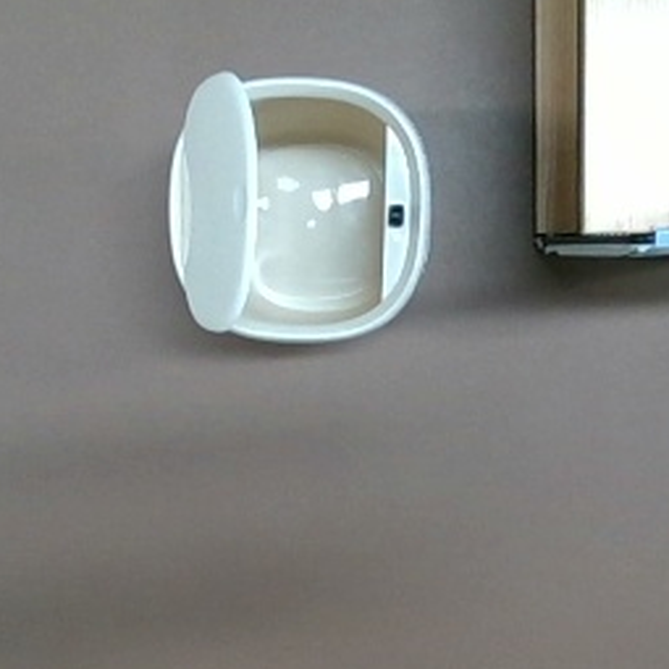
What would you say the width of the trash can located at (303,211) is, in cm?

Roughly 13.3 centimetres.

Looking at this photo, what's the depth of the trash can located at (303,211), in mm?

It's 510 millimetres away.

